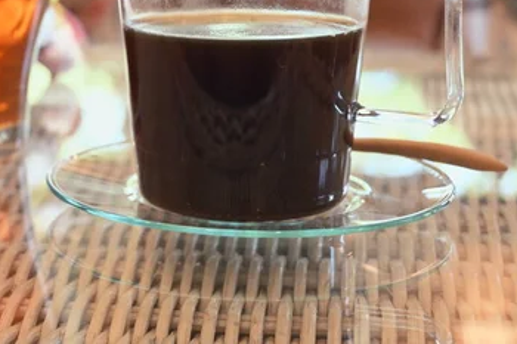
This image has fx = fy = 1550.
The glass saucer at (358,210) is at a depth of 50.9 cm.
From the viewpoint of this photo, the glass mug of black coffee at (254,47) is 49.8 cm away.
The distance between the camera and the spot at pixel (268,65) comes out to 50.0 cm.
The spot at pixel (207,183) sits 50.4 cm from the camera.
From where the picture was taken, the spot at pixel (403,164) is about 56.8 cm away.
As the crow flies, the glass mug of black coffee at (254,47) to the glass saucer at (358,210) is 6.5 cm.
Along the camera's viewing axis, the spot at pixel (167,92) is 51.5 cm out.
